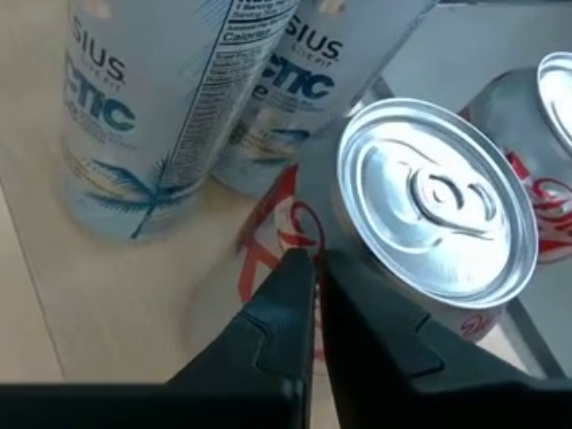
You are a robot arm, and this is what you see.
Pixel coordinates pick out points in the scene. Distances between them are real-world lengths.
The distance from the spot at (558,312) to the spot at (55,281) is one hundred seventy-seven centimetres.
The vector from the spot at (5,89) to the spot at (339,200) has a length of eighteen centimetres.
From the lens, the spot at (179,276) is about twenty-two centimetres away.
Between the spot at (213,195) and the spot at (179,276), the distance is four centimetres.
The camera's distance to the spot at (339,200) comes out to eleven centimetres.
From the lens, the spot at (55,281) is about twenty centimetres away.
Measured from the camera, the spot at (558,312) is one hundred sixty-seven centimetres away.
